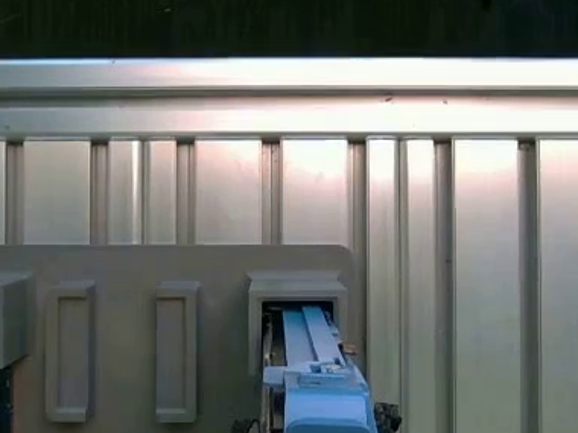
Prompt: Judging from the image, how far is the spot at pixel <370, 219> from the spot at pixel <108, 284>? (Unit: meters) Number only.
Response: 0.122

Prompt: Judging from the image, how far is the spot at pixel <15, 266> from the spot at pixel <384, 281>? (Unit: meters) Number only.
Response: 0.166

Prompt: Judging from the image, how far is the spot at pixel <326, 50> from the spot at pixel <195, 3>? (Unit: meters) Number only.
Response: 0.251

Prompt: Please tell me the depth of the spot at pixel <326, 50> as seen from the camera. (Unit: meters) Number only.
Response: 1.079

